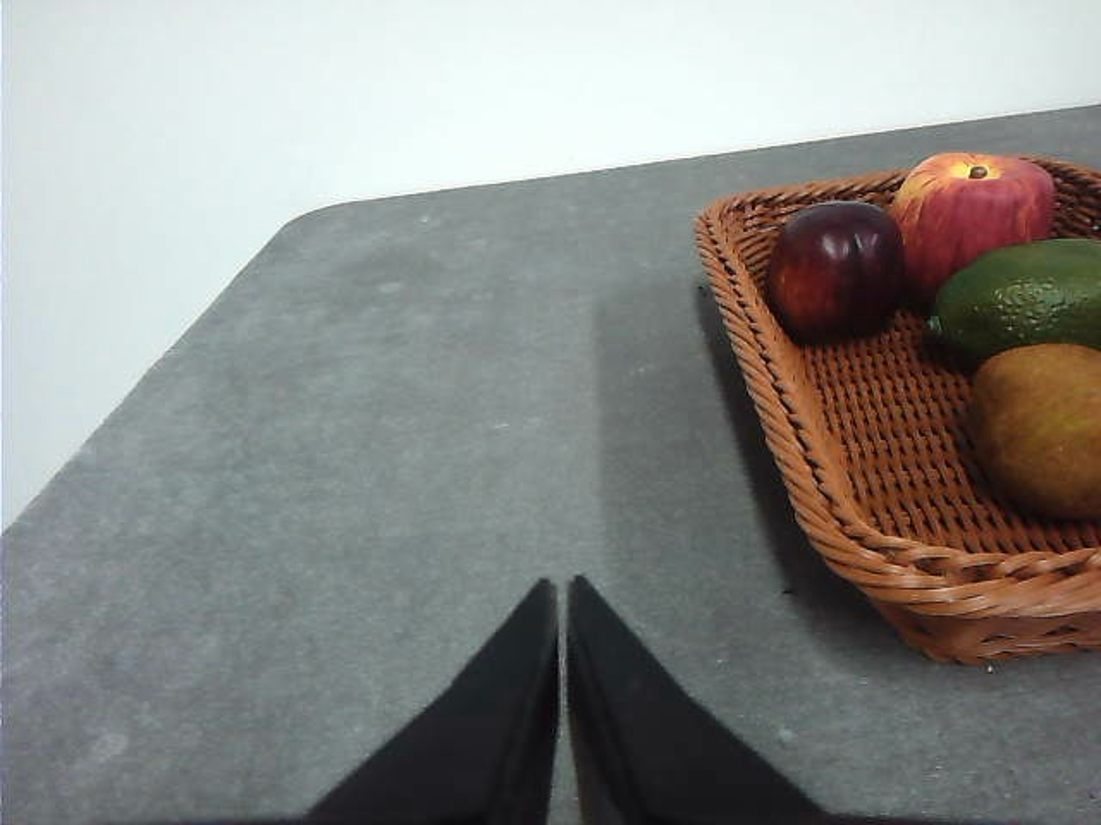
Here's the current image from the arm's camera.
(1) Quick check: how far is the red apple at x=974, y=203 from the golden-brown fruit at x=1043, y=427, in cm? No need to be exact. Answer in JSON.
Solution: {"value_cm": 14}
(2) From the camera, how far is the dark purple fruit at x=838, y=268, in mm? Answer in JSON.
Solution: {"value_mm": 346}
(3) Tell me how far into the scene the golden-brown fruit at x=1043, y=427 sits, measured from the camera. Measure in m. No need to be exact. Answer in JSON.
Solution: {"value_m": 0.24}
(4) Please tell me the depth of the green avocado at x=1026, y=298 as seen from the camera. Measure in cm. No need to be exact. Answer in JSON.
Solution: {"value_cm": 31}
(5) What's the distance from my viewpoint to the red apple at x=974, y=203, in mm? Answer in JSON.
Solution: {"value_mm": 341}
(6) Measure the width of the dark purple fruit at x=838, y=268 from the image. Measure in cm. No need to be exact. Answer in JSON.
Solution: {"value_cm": 6}
